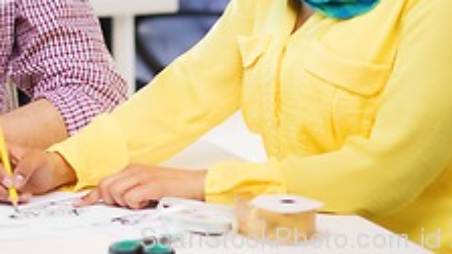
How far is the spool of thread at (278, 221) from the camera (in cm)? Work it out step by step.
Opposite edges: (235, 214), (316, 222)
Physical size ≈ 7.8 cm
Apparent size = √((316 − 235)² + (222 − 214)²) = 81 px
Focal length ≈ 2270 px
Depth = focal length × physical size ÷ apparent size = 2270 × 7.8 ÷ 81 = 218.6 cm
